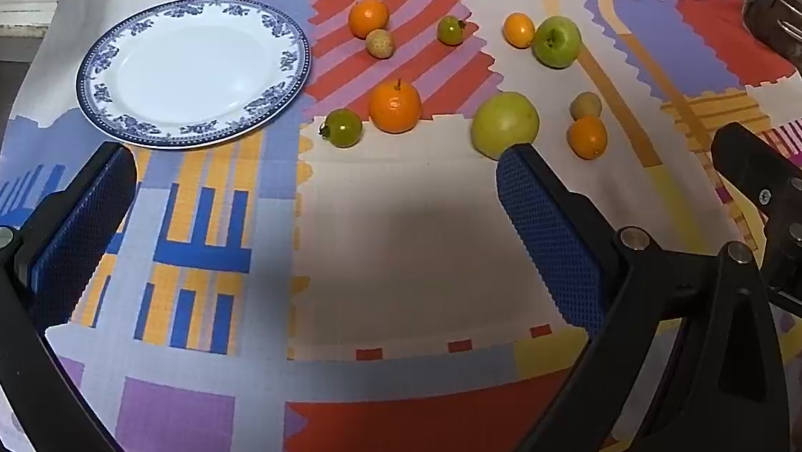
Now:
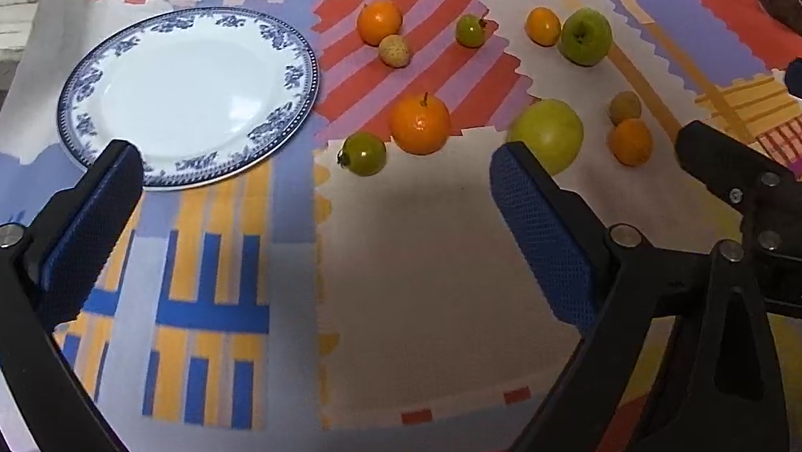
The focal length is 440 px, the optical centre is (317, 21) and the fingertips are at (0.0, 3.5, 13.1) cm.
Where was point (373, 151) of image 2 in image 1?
[351, 126]
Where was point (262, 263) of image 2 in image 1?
[249, 214]
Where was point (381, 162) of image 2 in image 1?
[357, 137]
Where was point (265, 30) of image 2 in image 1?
[266, 20]
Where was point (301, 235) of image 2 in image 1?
[284, 193]
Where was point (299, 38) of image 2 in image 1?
[296, 28]
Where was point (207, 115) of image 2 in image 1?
[209, 90]
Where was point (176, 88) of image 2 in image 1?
[184, 66]
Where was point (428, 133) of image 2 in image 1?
[400, 114]
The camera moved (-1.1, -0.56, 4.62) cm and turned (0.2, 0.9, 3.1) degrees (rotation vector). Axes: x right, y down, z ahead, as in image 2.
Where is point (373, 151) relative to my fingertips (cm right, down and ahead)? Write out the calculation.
Match in image 1: (351, 126)
Lens distortion: too large to triangulate
Depth: about 26.6 cm
Right of the camera: about 3.5 cm
Down from the camera: about 8.2 cm
Offset = (right, down, depth) - fingertips = (3.5, 8.2, 26.6) - (0.0, 3.5, 13.1) = (3.5, 4.7, 13.5) cm
Would closing now pinch that exact spot? no
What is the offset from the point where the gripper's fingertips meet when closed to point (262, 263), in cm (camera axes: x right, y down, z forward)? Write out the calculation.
Match in image 1: (249, 214)
Lens distortion: too large to triangulate
Depth: about 21.9 cm
Right of the camera: about -3.1 cm
Down from the camera: about 13.6 cm
Offset = (right, down, depth) - fingertips = (-3.1, 13.6, 21.9) - (0.0, 3.5, 13.1) = (-3.1, 10.1, 8.8) cm
Would closing now pinch that exact spot? no
